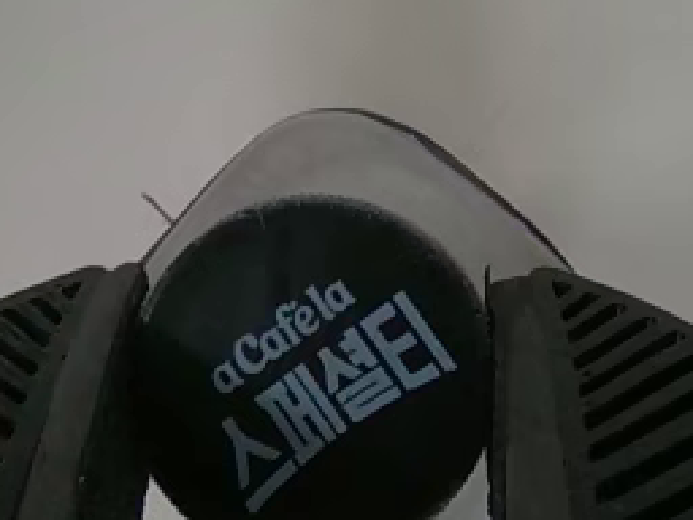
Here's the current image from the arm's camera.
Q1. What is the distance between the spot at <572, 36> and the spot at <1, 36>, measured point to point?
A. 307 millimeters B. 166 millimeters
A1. B. 166 millimeters

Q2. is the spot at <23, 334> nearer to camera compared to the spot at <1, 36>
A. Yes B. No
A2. A. Yes

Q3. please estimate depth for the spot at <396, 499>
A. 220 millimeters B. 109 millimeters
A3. B. 109 millimeters

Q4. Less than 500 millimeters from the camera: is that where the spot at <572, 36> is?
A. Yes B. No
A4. A. Yes

